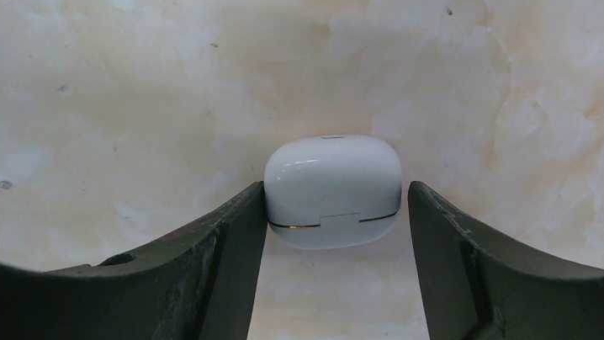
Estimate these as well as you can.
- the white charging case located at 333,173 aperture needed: 5.3 cm
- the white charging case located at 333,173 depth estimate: 13.7 cm
